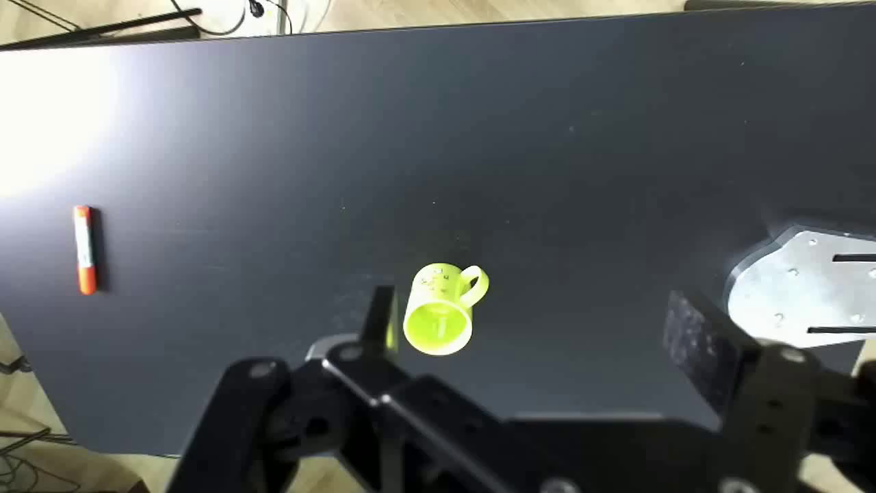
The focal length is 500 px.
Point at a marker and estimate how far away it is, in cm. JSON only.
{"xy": [80, 211], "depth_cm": 69.5}
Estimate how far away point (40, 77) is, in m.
0.612
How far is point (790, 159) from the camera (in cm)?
61.3
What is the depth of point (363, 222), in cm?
68.3
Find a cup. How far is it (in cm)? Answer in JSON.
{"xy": [442, 300], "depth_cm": 61.6}
